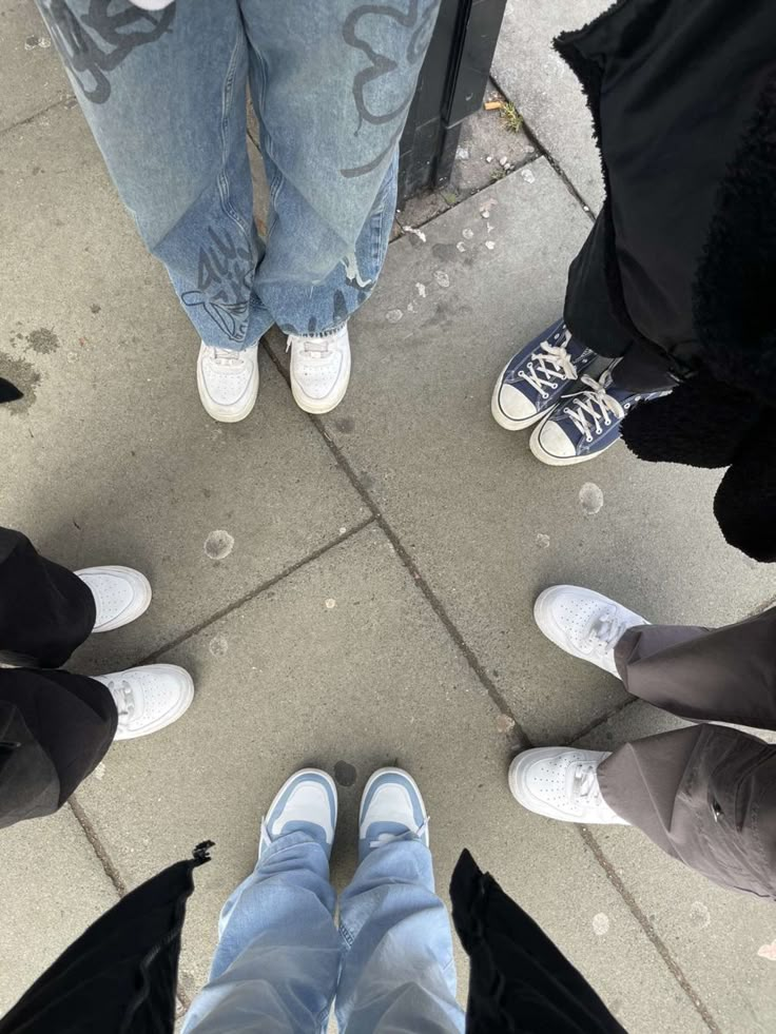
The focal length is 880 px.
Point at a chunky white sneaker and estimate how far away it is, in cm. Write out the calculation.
Position in the image: (561, 785)
Endpoints: (510, 764), (629, 823)
Size in pixels = √((629 − 510)² + (823 − 764)²) = 133 px
Actual size ≈ 23.0 cm
Distance from the camera = focal length × actual size / size in pixels = 880 × 23.0 / 133 = 152.2 cm
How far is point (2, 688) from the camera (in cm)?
129.8
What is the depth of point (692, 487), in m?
1.694
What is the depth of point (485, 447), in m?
1.693
